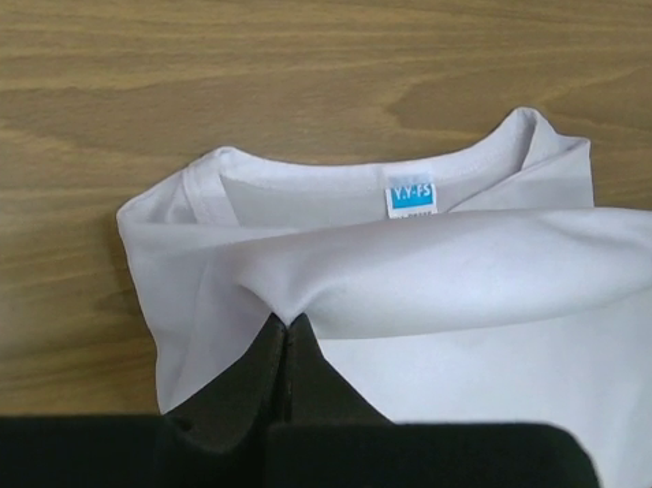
Prompt: At what distance from the camera does the point at (365, 242) appear?
(1) 32 cm
(2) 17 cm
Response: (2) 17 cm

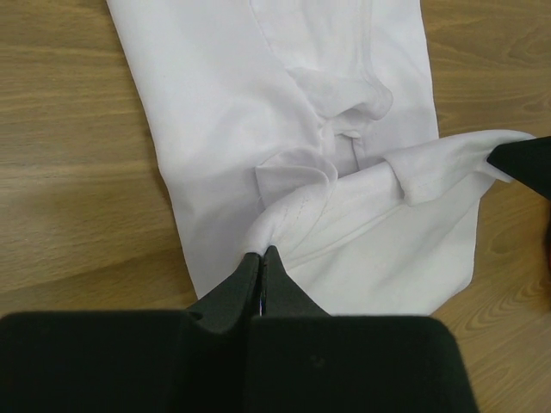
Prompt: At what distance from the camera does the point at (328, 212) appear?
(1) 18 cm
(2) 12 cm
Response: (1) 18 cm

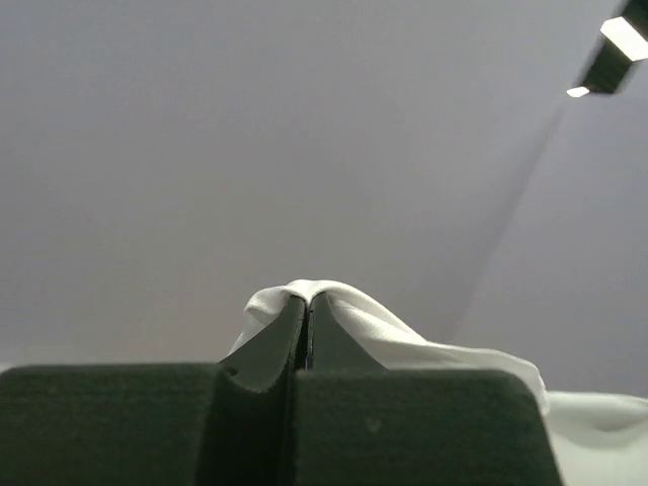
Prompt: At what distance from the camera does the point at (587, 262) appear?
(1) 447 cm
(2) 84 cm
(3) 147 cm
(4) 256 cm
Response: (2) 84 cm

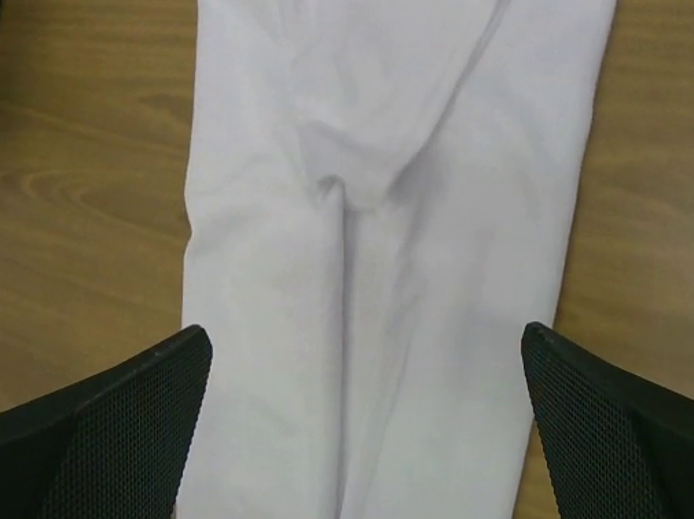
Prompt: At what distance from the camera does the point at (693, 124) appear?
(1) 12 cm
(2) 23 cm
(3) 48 cm
(4) 97 cm
Response: (2) 23 cm

